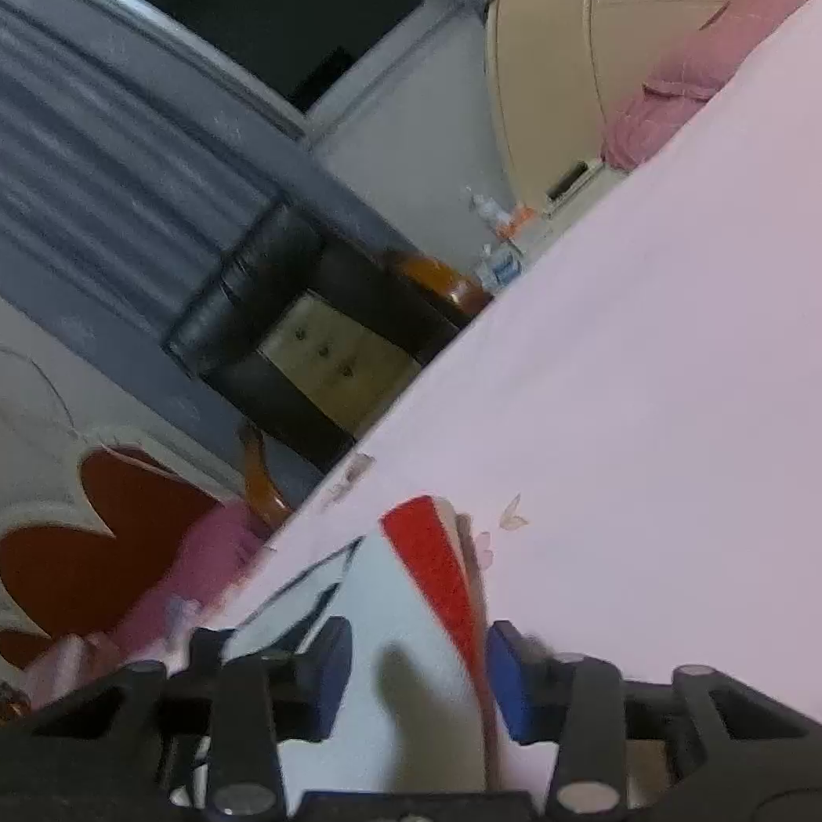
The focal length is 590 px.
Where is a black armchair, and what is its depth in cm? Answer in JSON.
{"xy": [305, 331], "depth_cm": 119.0}
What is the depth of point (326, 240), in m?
1.15
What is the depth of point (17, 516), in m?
1.64
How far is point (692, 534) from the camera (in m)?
0.14
